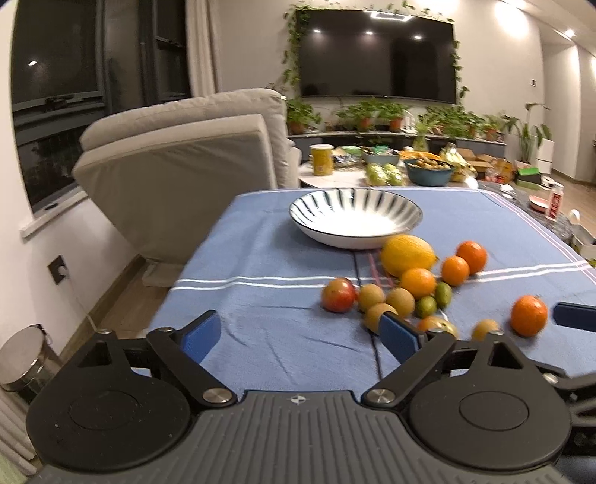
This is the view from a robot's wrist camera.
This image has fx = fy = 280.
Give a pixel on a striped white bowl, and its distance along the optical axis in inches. <356, 216>, 17 inches
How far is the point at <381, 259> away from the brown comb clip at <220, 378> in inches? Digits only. Brown comb clip not visible
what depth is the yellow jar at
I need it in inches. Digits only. 42
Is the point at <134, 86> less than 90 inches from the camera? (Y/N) Y
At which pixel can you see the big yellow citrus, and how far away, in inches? <408, 255>, 11 inches
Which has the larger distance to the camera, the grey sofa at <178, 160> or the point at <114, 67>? point at <114, 67>
